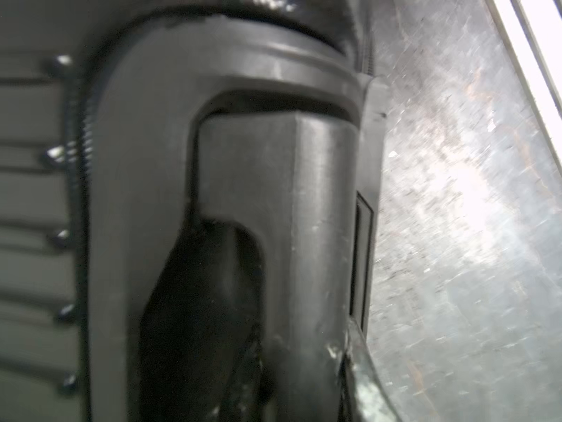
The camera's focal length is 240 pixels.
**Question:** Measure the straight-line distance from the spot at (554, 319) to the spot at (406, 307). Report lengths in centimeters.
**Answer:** 12.9cm.

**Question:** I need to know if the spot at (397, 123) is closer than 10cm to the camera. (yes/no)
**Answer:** No.

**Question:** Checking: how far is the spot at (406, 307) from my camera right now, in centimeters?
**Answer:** 23.5cm.

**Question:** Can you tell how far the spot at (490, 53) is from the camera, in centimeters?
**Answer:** 20.2cm.

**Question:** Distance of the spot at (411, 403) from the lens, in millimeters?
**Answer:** 239mm.

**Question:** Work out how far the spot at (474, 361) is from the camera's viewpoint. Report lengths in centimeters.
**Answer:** 22.2cm.

